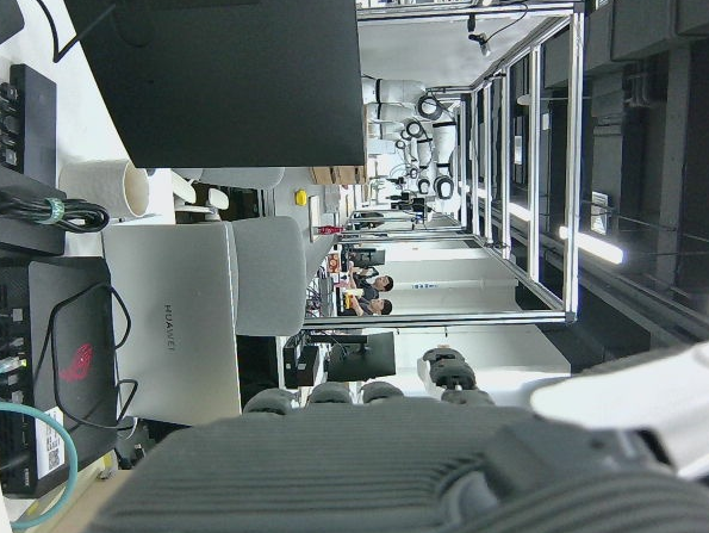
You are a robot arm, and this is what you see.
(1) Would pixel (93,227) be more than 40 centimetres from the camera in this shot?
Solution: yes
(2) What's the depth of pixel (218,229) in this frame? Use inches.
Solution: 30.2 inches
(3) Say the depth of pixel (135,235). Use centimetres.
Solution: 80.3 centimetres
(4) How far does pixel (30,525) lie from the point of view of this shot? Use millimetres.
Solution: 597 millimetres
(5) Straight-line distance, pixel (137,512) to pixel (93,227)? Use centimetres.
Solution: 67.1 centimetres
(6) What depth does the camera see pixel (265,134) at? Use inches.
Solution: 27.3 inches
